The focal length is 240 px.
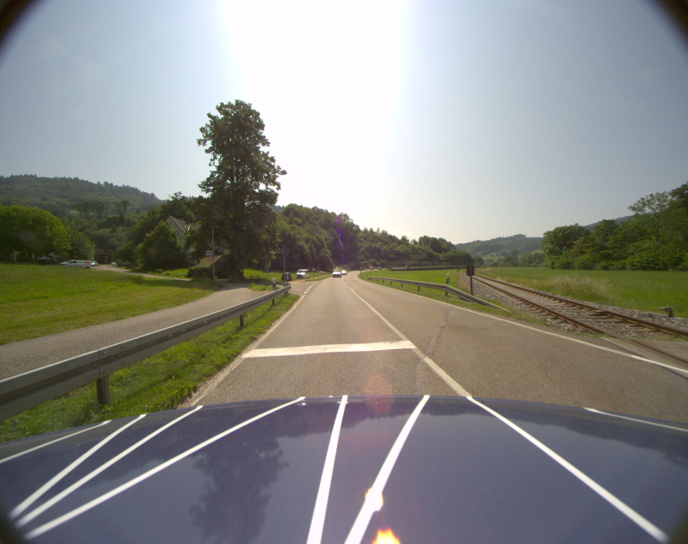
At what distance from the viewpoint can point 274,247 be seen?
38607 mm

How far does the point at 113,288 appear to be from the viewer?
48.3 feet

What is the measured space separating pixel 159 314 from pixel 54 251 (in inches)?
2772

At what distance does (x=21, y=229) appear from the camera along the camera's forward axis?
45962 millimetres

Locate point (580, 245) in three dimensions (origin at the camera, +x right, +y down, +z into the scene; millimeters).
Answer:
(77287, -9576, 79358)

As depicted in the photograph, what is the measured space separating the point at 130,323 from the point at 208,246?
3085 cm

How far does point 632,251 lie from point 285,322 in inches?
3020

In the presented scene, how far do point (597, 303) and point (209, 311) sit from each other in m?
18.2

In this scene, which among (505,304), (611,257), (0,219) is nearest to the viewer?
(505,304)

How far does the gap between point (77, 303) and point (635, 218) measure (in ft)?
272

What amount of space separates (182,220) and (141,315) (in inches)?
2801

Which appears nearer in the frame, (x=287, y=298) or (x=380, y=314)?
(x=380, y=314)

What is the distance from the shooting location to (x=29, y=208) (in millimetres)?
48238

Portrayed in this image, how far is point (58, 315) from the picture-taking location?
7828 mm

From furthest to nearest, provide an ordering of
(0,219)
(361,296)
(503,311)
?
(0,219)
(361,296)
(503,311)

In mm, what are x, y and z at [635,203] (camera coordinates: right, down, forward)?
(62116, -15178, 51740)

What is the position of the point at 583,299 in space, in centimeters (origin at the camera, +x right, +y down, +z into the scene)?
(1263, 131, 1283)

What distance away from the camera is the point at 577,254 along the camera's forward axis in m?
78.7

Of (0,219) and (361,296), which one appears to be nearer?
(361,296)

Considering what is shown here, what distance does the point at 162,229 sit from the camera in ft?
186

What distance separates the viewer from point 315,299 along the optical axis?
48.8 ft

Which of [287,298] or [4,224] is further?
[4,224]

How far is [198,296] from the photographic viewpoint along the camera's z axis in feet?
50.6
